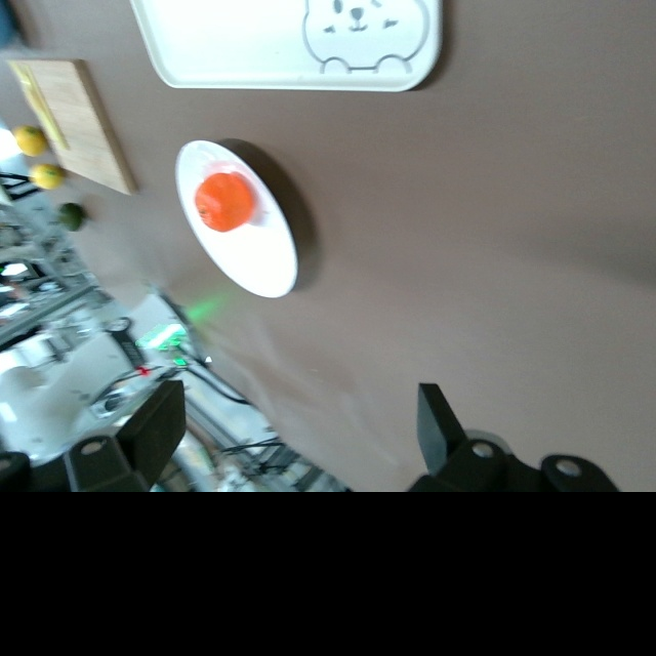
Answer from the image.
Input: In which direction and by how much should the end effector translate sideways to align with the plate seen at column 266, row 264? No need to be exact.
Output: Left by 7 centimetres.
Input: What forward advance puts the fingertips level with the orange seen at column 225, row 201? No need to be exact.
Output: About 32 centimetres.
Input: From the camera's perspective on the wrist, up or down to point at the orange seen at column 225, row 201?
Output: Up.
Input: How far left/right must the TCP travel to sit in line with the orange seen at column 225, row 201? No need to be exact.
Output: Left by 11 centimetres.
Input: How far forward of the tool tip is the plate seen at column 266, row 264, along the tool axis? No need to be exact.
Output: About 39 centimetres.
